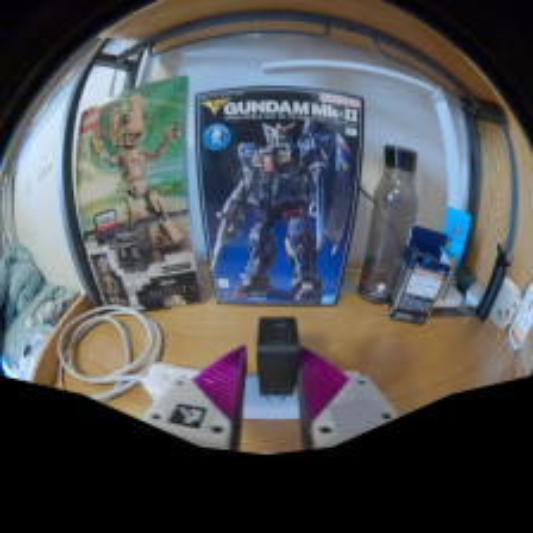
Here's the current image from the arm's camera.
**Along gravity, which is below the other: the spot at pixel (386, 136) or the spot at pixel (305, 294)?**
The spot at pixel (305, 294).

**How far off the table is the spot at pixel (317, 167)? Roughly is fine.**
8 in.

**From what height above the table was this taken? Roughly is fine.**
8 in.

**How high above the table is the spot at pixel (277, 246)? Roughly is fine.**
4 in.

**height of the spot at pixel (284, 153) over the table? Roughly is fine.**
9 in.

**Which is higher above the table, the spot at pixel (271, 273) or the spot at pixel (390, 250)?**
The spot at pixel (390, 250).

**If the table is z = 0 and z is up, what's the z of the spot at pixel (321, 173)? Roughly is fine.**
8 in.

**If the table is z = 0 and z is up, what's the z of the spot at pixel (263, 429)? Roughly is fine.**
0 in.

